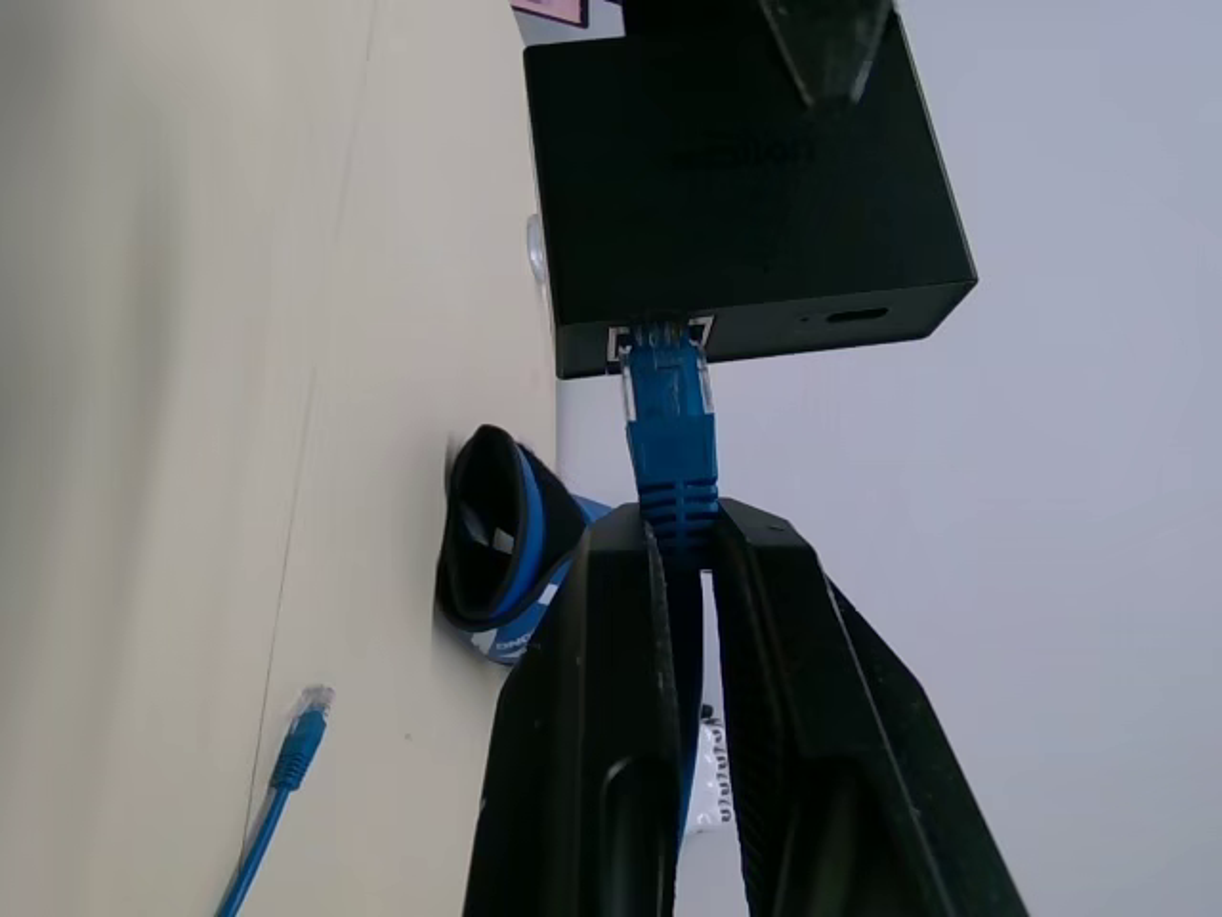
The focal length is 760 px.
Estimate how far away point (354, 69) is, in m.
0.387
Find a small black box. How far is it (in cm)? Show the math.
Position in the image: (697, 195)
Opposite edges: (542, 213), (941, 170)
Apparent span = √((941 − 542)² + (213 − 170)²) = 401 px
True span ≈ 5.3 cm
Distance from the camera = focal length × true span / apparent span = 760 × 5.3 / 401 = 10.0 cm
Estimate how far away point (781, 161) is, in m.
0.096
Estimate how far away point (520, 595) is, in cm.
40.3
